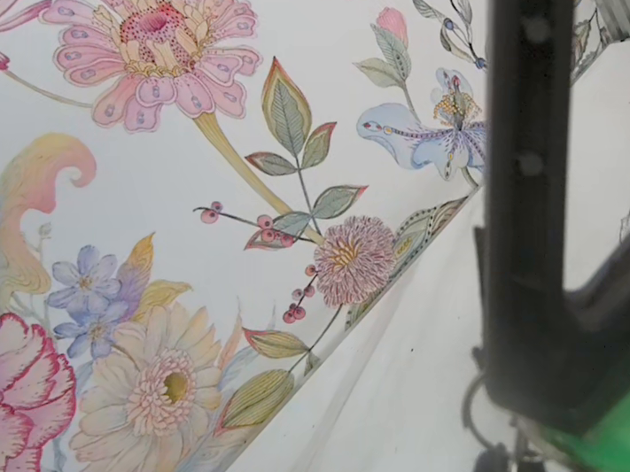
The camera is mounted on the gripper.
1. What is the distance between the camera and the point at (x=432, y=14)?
24.8 in, roughly.
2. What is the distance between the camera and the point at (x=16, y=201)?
21.0 in, roughly.
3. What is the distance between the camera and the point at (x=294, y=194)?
23.7 in, roughly.
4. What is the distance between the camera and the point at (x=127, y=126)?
21.6 in, roughly.
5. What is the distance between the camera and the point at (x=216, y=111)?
22.4 in, roughly.
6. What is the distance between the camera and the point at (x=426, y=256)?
23.5 in, roughly.
